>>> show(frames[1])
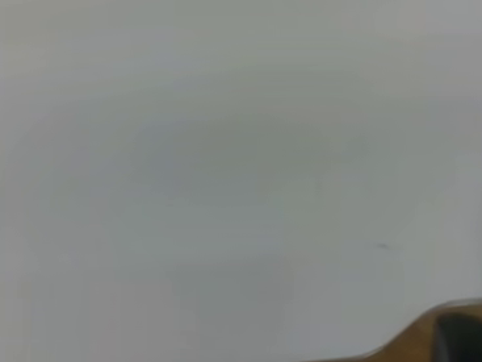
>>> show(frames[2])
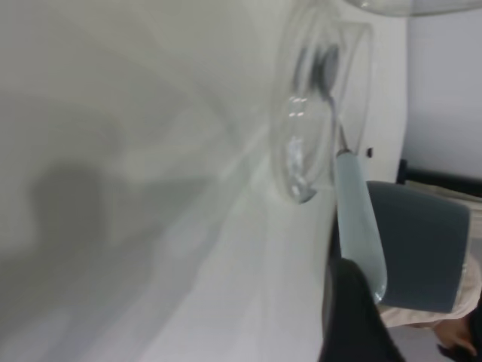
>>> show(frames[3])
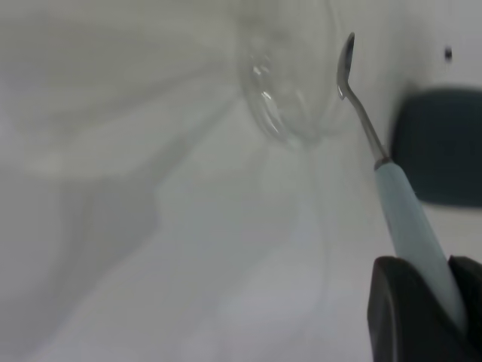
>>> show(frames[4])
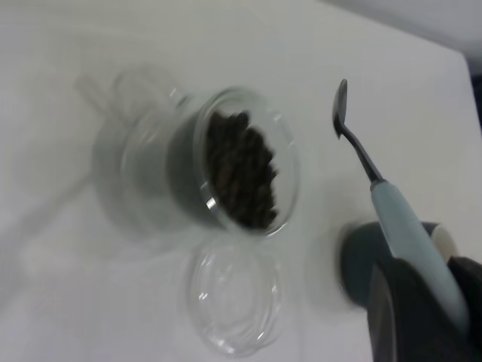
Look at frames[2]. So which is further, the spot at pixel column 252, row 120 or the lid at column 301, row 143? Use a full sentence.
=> Measured from the camera, the farther of the spot at pixel column 252, row 120 and the lid at column 301, row 143 is the lid at column 301, row 143.
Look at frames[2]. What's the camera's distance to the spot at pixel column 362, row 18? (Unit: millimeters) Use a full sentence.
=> The distance between the lens and the spot at pixel column 362, row 18 is 320 millimeters.
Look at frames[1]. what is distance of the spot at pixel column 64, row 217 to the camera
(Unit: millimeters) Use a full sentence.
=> The spot at pixel column 64, row 217 appears at a camera distance of 480 millimeters.
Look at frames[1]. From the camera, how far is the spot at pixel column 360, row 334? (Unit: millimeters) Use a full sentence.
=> Measured from the camera, the spot at pixel column 360, row 334 is 454 millimeters away.
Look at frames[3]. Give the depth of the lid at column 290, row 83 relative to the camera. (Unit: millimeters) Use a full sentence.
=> The lid at column 290, row 83 appears at a camera distance of 243 millimeters.
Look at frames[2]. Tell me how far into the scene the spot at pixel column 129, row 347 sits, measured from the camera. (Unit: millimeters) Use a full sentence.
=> The z-distance from the camera to the spot at pixel column 129, row 347 is 123 millimeters.
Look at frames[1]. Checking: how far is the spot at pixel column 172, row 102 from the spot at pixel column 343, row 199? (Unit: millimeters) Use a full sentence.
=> A straight line from the spot at pixel column 172, row 102 to the spot at pixel column 343, row 199 would be 122 millimeters long.
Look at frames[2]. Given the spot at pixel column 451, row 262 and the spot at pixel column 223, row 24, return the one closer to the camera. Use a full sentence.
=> In the depth comparison of the spot at pixel column 451, row 262 and the spot at pixel column 223, row 24, the closer one is the spot at pixel column 223, row 24.
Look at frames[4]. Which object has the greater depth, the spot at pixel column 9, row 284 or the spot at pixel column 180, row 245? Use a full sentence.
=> Looking at the spot at pixel column 9, row 284 and the spot at pixel column 180, row 245, the one further back is the spot at pixel column 180, row 245.
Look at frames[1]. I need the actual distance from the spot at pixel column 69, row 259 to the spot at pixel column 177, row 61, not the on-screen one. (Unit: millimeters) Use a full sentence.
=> The estimated distance from the spot at pixel column 177, row 61 to the spot at pixel column 69, row 259 is 141 millimeters.
